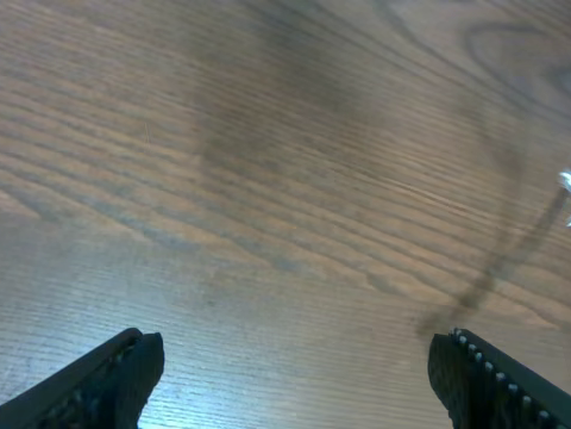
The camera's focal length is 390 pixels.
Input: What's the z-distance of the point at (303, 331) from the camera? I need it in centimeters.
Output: 29.9
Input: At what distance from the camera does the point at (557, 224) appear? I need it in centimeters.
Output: 36.6
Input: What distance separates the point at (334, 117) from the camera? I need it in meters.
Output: 0.317
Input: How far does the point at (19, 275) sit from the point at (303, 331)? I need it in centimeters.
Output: 19.9
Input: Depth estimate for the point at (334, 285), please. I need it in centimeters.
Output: 30.7
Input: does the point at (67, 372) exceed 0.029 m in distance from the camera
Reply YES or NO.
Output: YES
